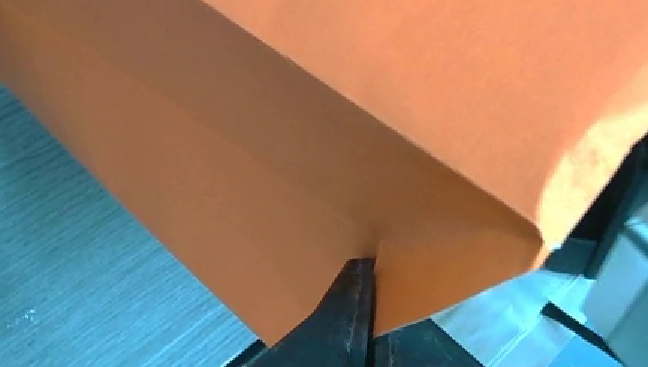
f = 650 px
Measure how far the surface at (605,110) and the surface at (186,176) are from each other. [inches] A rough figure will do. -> approximately 4 inches
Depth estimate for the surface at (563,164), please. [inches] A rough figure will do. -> approximately 4 inches
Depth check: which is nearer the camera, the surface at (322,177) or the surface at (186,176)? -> the surface at (322,177)
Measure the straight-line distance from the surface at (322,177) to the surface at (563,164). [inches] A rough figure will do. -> approximately 2 inches
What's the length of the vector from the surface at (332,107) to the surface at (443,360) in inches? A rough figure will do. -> approximately 2 inches
